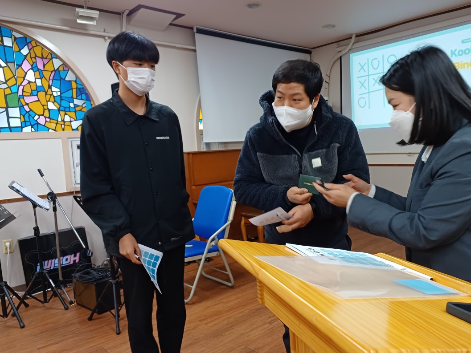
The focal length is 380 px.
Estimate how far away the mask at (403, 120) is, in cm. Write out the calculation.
Edges: (415, 103), (407, 142)
True span ≈ 11.6 cm
Span in the image = √((415 - 407)² + (142 - 103)²) = 40 px
Distance = focal length · true span / span in the image = 380 · 11.6 / 40 = 110.2 cm
